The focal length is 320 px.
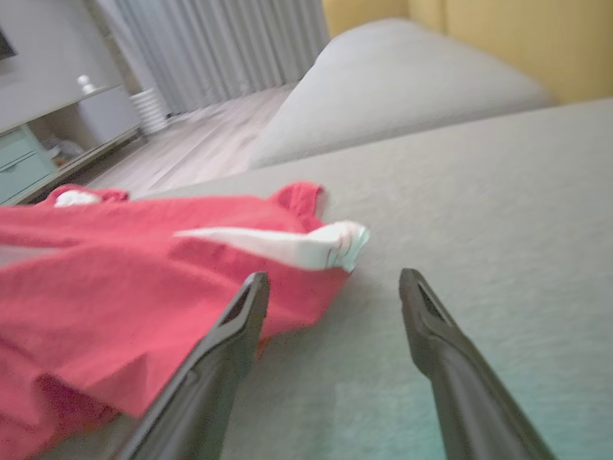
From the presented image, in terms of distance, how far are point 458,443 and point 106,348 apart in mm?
143

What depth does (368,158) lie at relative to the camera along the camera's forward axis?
0.340m

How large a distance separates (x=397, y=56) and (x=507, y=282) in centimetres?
90.8

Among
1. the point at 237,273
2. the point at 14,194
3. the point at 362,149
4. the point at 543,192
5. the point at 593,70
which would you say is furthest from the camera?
the point at 14,194

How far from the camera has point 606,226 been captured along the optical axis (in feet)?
0.549

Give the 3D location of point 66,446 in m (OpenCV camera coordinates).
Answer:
(-0.122, 0.110, 0.158)

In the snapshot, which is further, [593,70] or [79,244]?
[593,70]

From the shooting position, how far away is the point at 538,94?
0.509 m

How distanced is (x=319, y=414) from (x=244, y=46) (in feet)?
12.979

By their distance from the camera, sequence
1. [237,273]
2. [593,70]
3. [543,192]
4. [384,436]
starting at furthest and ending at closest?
[593,70]
[543,192]
[237,273]
[384,436]

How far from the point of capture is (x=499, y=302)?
0.150 meters

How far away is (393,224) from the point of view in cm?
22.2

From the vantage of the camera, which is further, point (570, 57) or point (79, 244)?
point (570, 57)

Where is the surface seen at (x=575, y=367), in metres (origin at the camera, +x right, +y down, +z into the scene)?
(0.110, 0.056, 0.118)

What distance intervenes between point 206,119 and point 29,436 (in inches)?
131.22

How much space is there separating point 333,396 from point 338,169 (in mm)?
240

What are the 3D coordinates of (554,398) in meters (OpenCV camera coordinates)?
(0.097, 0.066, 0.112)

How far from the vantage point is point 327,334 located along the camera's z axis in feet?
0.548

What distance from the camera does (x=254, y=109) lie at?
2902mm

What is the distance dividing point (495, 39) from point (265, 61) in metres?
3.175

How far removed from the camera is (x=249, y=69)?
3.615 meters

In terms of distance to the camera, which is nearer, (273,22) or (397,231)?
(397,231)

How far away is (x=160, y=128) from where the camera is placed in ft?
10.924
